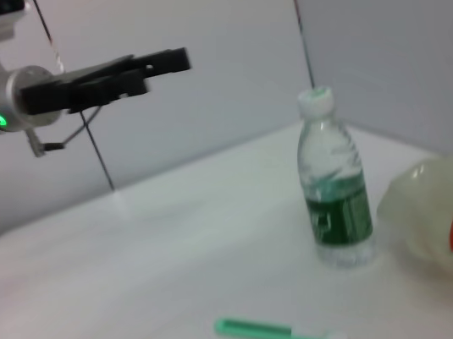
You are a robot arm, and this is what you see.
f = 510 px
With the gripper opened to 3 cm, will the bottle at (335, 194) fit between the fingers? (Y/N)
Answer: N.
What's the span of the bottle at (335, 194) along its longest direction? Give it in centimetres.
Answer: Around 18 cm.
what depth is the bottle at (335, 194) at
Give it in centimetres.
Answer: Around 47 cm.
